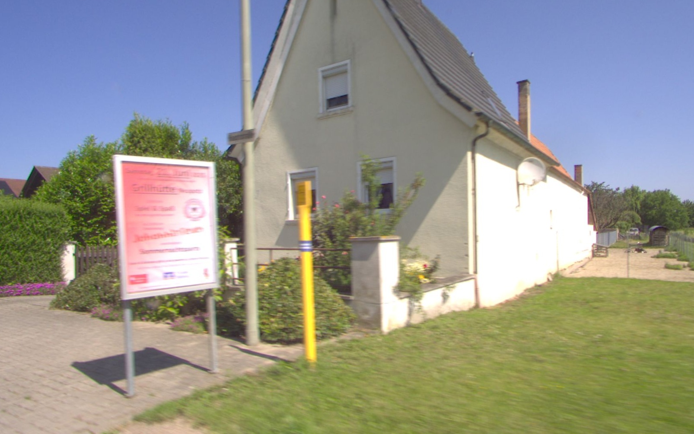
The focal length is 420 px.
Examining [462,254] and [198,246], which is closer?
[198,246]

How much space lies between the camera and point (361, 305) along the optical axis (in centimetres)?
660

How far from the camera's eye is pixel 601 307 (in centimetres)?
970

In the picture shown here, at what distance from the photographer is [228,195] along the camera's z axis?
57.9 feet

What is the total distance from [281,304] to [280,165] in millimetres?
7994

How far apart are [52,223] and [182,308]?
707 centimetres

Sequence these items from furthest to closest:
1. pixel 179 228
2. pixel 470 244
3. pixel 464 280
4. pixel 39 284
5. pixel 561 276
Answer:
pixel 561 276 > pixel 39 284 > pixel 470 244 > pixel 464 280 > pixel 179 228

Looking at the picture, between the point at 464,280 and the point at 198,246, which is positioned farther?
the point at 464,280

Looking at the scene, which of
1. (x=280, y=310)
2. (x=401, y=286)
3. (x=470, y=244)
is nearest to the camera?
(x=280, y=310)

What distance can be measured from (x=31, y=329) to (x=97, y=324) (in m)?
1.02

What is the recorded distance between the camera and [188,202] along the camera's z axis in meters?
4.38

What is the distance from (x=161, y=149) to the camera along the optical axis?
56.5 ft

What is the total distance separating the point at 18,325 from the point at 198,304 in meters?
2.88

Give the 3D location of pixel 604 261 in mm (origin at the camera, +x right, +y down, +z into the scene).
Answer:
(17255, 2871, 27506)

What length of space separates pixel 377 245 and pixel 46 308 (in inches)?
285

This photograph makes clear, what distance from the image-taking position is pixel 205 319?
6636mm

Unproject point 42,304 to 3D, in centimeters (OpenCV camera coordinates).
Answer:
(-670, 186, 960)

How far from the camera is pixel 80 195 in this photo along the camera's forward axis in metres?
14.9

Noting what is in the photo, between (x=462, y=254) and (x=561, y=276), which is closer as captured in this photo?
(x=462, y=254)

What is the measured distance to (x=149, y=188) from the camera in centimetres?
409

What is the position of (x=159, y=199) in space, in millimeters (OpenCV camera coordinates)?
(-1813, -153, 4220)

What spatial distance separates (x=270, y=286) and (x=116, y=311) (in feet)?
10.8

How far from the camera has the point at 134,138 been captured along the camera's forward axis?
17014mm
